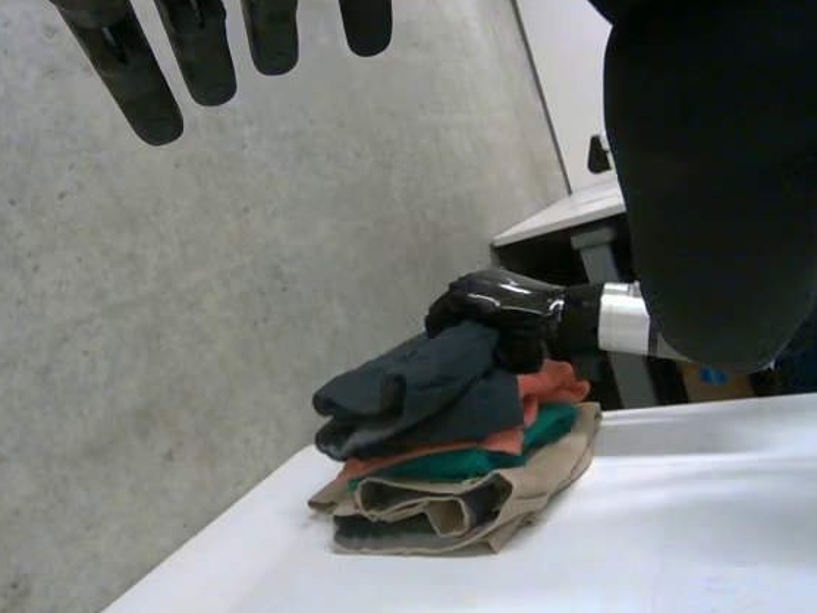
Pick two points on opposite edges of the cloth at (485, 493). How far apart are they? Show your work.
True size ~ 25.6 cm
Opposite edges: (335, 541), (588, 462)
Apparent size = sqrt((588 - 335)**2 + (541 - 462)**2) = 265 px
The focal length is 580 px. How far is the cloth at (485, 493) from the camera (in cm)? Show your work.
Depth = focal length * true size / apparent size = 580 * 25.6 / 265 = 56.0 cm
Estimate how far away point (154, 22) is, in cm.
84.2
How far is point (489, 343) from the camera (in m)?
0.507
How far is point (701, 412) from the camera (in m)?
0.598
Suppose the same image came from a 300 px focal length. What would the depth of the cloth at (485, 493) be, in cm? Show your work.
Depth = focal length * true size / apparent size = 300 * 25.6 / 265 = 29.0 cm
